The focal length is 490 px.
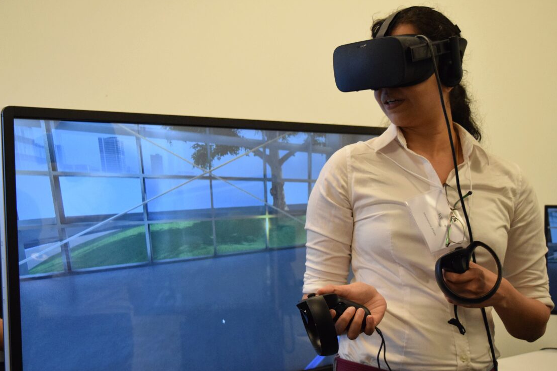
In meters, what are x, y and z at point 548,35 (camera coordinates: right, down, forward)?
(1.31, -0.73, 2.40)

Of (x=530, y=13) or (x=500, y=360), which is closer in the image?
(x=500, y=360)

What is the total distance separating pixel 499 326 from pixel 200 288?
64.8 inches

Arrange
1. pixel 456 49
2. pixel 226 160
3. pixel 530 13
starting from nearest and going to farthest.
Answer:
pixel 456 49 < pixel 226 160 < pixel 530 13

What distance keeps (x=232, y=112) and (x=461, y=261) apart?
1.42m

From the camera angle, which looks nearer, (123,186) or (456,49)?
(456,49)

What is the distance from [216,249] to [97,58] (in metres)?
0.92

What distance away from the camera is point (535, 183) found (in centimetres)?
242

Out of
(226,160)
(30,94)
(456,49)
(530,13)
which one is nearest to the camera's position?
(456,49)

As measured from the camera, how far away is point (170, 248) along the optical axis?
1.44m

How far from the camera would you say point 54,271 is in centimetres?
129

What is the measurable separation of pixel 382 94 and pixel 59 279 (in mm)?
949

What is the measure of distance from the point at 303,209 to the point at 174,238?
1.46 feet

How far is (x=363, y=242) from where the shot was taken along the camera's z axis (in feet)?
2.99

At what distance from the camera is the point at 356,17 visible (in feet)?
7.24

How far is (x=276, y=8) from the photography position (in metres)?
2.10

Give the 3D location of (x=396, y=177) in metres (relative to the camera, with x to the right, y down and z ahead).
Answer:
(0.22, -0.01, 0.94)

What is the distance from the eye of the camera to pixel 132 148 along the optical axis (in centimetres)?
138

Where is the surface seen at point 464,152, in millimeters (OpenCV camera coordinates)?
(376, -67, 996)

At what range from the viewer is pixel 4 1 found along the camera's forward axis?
6.01 feet

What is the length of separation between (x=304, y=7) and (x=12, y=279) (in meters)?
1.57

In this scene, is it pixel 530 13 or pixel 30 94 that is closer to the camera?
pixel 30 94

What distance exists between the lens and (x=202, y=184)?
148 centimetres
